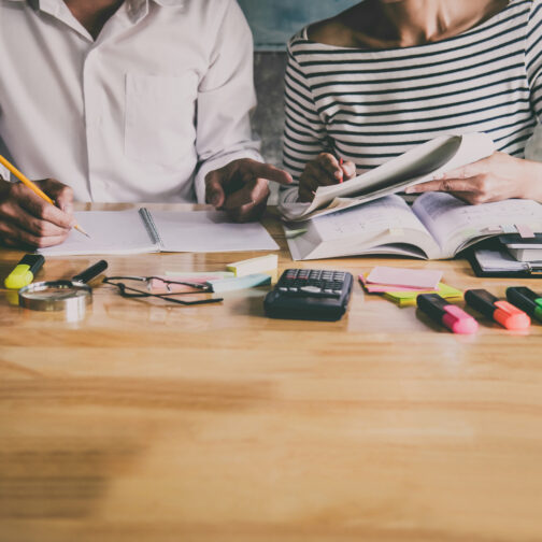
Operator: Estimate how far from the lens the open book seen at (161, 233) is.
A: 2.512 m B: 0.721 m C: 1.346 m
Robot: C
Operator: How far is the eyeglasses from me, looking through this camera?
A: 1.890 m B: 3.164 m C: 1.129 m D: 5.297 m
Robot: C
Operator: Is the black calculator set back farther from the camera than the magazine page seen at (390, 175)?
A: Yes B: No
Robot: B
